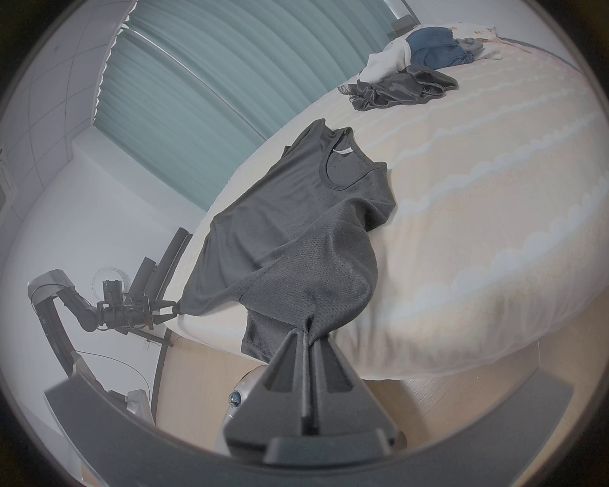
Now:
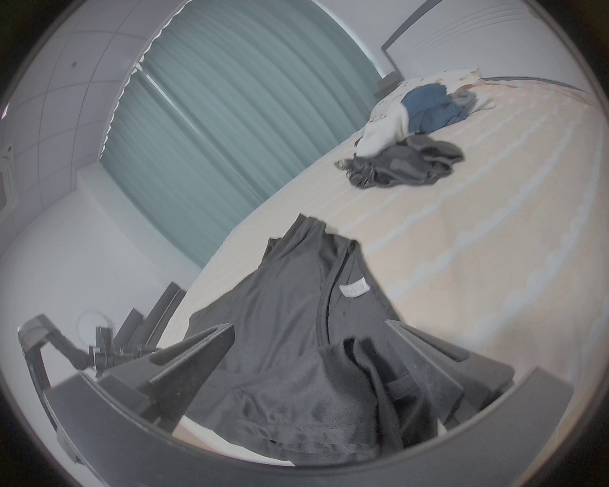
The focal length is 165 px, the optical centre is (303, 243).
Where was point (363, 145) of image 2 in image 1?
[366, 72]
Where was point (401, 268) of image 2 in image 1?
[388, 155]
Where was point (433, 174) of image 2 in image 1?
[426, 95]
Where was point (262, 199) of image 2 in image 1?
[266, 136]
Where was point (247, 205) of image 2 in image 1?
[250, 144]
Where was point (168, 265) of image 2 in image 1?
[174, 212]
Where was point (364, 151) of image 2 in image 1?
[367, 77]
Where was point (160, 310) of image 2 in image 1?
[171, 256]
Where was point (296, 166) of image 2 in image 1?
[301, 102]
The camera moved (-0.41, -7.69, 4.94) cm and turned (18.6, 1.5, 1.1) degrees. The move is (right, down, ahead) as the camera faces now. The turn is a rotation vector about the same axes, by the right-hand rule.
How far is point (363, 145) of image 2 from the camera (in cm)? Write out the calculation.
In image 1: (366, 72)
Lens distortion: too large to triangulate
Depth ≈ 34.7 cm
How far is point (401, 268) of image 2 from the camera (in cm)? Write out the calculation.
In image 1: (388, 155)
Lens distortion: too large to triangulate
Depth ≈ 16.2 cm
